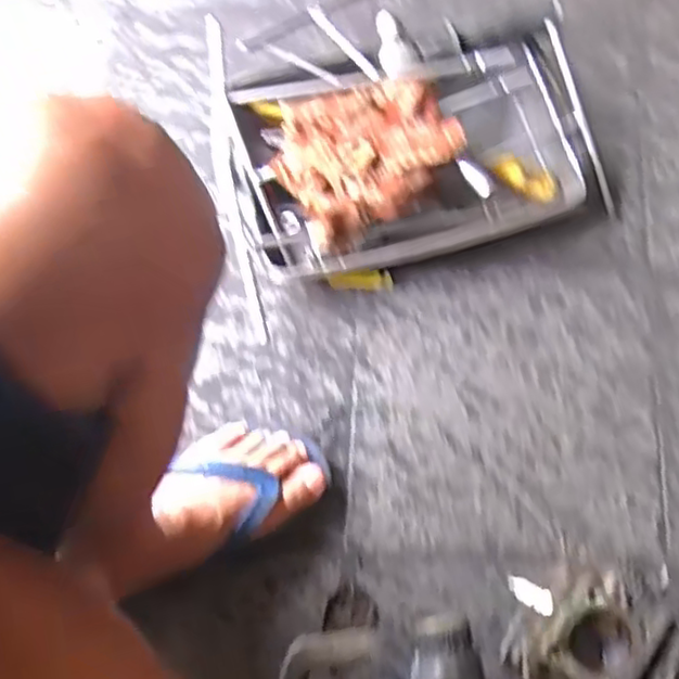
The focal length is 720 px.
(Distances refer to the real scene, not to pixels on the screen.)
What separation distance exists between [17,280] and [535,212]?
55.9 cm

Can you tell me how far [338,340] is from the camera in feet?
2.378

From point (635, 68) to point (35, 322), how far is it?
757 millimetres

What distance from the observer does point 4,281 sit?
0.280 meters

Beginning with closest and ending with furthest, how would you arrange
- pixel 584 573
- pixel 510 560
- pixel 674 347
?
pixel 584 573 → pixel 510 560 → pixel 674 347

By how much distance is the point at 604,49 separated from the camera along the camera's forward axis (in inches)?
32.95

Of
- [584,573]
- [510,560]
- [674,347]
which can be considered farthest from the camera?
[674,347]

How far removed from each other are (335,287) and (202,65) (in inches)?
12.61

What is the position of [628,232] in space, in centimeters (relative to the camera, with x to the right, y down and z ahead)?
(29.8, -11.0, 75.1)

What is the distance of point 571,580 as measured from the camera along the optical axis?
55.2 centimetres

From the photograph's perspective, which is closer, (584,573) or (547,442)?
(584,573)

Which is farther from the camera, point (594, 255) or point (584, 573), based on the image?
point (594, 255)

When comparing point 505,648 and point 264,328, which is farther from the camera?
point 264,328

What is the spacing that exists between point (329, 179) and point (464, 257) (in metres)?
0.160

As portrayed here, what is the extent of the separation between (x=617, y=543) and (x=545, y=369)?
0.176 m

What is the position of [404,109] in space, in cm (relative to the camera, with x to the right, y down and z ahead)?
(6.4, -22.8, 72.2)

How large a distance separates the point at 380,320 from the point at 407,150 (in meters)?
0.167

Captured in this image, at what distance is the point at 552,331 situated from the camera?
2.381 ft

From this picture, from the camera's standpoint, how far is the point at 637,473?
2.203ft

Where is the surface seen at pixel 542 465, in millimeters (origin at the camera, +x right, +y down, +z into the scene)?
(191, 119, 674)

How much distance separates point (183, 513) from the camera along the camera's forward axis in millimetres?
589

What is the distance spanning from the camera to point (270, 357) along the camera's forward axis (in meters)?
0.715

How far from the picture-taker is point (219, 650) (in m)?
0.623
